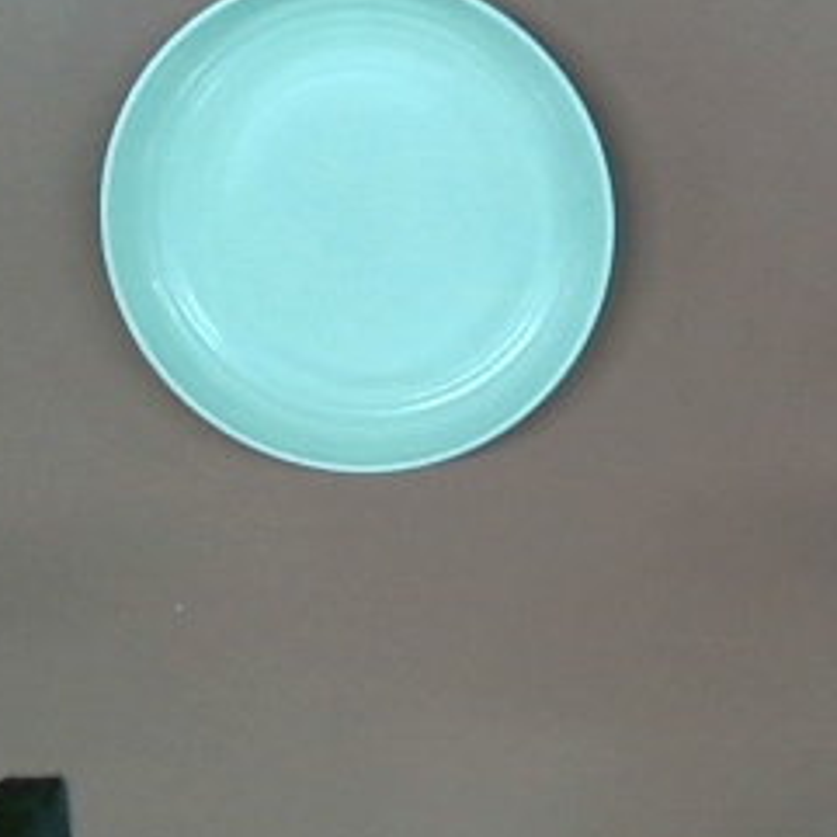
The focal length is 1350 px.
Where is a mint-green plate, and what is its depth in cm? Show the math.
Position in the image: (355, 175)
Opposite edges: (102, 218), (612, 218)
Size in pixels = 612 - 102 = 510 px
Physical size ≈ 19.8 cm
Distance = focal length * physical size / size in pixels = 1350 * 19.8 / 510 = 52.4 cm
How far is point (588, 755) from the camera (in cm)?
60.5
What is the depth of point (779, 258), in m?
0.55
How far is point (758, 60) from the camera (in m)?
0.53
